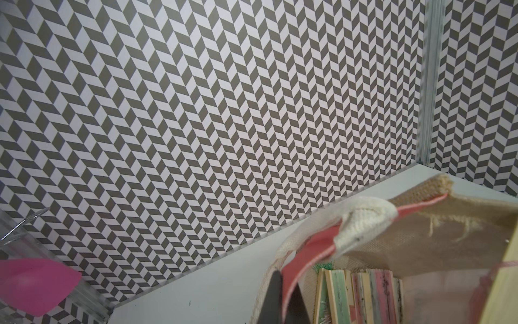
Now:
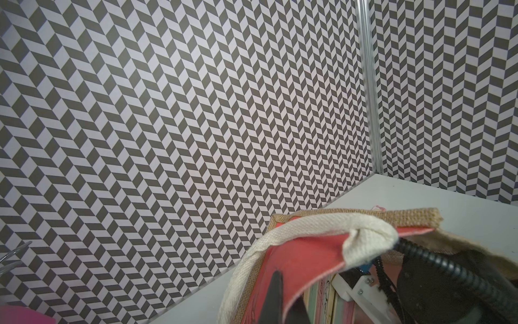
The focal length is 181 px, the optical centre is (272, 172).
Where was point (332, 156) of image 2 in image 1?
[367, 140]
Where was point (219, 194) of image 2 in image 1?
[234, 173]
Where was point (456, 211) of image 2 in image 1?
out of view
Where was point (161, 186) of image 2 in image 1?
[174, 159]
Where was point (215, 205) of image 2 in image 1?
[229, 183]
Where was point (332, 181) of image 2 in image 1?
[362, 169]
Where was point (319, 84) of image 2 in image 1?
[362, 47]
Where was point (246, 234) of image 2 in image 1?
[260, 216]
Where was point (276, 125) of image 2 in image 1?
[302, 99]
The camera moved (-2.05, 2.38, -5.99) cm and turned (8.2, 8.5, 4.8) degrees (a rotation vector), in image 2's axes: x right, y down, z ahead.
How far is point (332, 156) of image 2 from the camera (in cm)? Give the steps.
Same point in image 1: (367, 140)
Lens distortion: small
With the camera's turn undone = (367, 140) rotated by (-8.2, -8.5, -4.8) degrees = (332, 161)
Disparity in y = 161 - 156 = 5 px, too small to triangulate
Depth by eye ≈ 72.0 cm
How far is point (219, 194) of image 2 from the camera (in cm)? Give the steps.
Same point in image 1: (234, 173)
Lens distortion: small
With the camera's turn undone = (234, 173) rotated by (-8.2, -8.5, -4.8) degrees = (205, 204)
Disparity in x = 205 - 219 = -14 px
Pixels from centre = 205 - 272 = -67 px
Depth = (focal length · move right - pixels from centre · move ahead) / disparity = (181 · (-2.05) - (-67) · (-5.99)) / (-14) = (-371.05 - 401.33) / (-14) = -772.38 / (-14) = 55.2 cm
